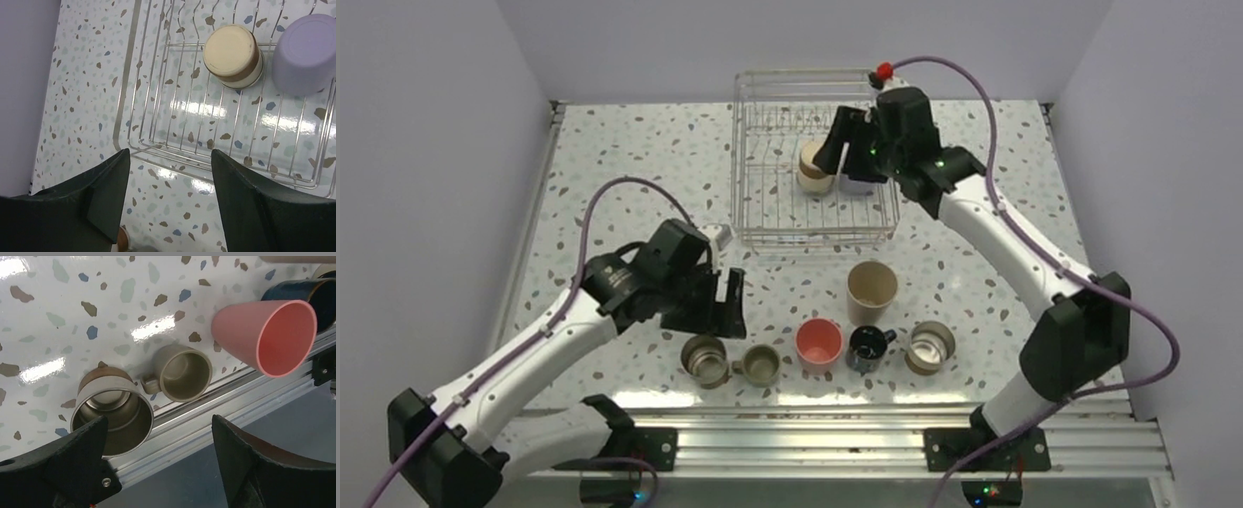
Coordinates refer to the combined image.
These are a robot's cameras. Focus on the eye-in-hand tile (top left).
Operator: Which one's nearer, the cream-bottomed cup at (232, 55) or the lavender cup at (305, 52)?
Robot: lavender cup
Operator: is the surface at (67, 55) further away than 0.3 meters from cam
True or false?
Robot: True.
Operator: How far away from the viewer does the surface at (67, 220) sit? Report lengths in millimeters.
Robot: 64
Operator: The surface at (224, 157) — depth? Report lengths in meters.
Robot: 0.121
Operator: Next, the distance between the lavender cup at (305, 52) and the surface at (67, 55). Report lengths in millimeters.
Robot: 595
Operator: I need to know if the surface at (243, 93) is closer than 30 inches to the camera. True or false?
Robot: True.
